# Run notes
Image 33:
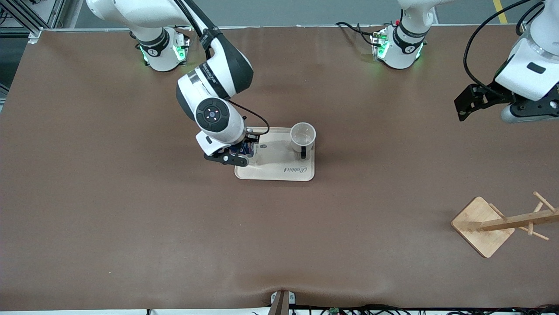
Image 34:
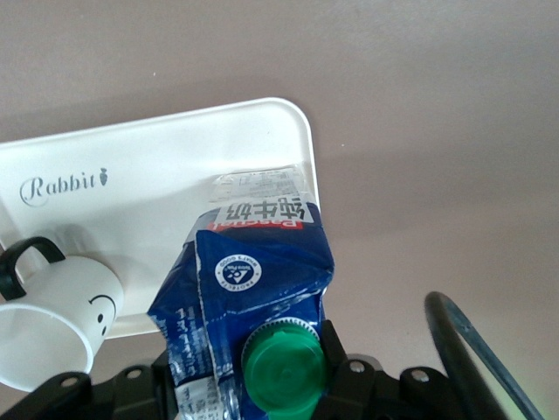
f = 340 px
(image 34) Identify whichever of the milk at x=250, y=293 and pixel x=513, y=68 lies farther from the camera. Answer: pixel x=513, y=68
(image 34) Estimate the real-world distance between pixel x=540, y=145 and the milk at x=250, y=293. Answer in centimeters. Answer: 34.1
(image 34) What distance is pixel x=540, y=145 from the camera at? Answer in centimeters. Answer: 32.2
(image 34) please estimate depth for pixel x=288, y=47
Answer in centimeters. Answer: 28.1
